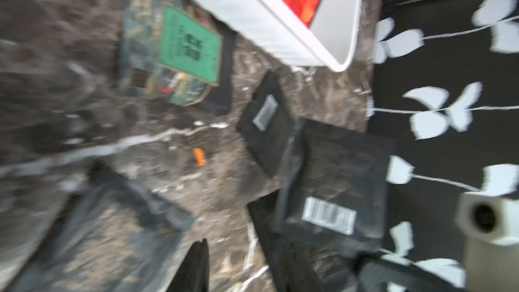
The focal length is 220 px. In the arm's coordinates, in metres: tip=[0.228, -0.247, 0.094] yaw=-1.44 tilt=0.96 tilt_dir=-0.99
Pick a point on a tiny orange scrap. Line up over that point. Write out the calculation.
Tiny orange scrap: pixel (197, 150)
Where the gripper would land: (158, 204)
Gap right in the picture ≈ 0.033 m
Gap up in the picture ≈ 0.028 m
Picture right, in the arm's axes = (cos(yaw), sin(yaw)) = (cos(-1.44), sin(-1.44)) = (0.130, -0.991)
Picture up, in the arm's axes = (-sin(yaw), cos(yaw)) = (0.991, 0.130)
Move = gap right · picture right + gap up · picture up = 0.033 · (0.130, -0.991) + 0.028 · (0.991, 0.130) = (0.032, -0.029) m
Goal = tip + move = (0.228, -0.247) + (0.032, -0.029) = (0.260, -0.276) m
Length of the move = √(0.032² + (-0.029)²) = 0.043 m
Already lined up (within 0.02 m)? 0.043 ≥ 0.02, so no
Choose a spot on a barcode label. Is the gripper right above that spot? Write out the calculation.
Barcode label: pixel (324, 213)
Where the gripper would land: (158, 204)
Gap right in the picture ≈ 0.077 m
Gap up in the picture ≈ -0.011 m
Picture right, in the arm's axes = (cos(yaw), sin(yaw)) = (cos(-1.44), sin(-1.44)) = (0.130, -0.991)
Picture up, in the arm's axes = (-sin(yaw), cos(yaw)) = (0.991, 0.130)
Move = gap right · picture right + gap up · picture up = 0.077 · (0.130, -0.991) + (-0.011) · (0.991, 0.130) = (-0.001, -0.078) m
Goal = tip + move = (0.228, -0.247) + (-0.001, -0.078) = (0.227, -0.325) m
Length of the move = √((-0.001)² + (-0.078)²) = 0.078 m
Lined up (within 0.02 m)? 0.078 ≥ 0.02, so no
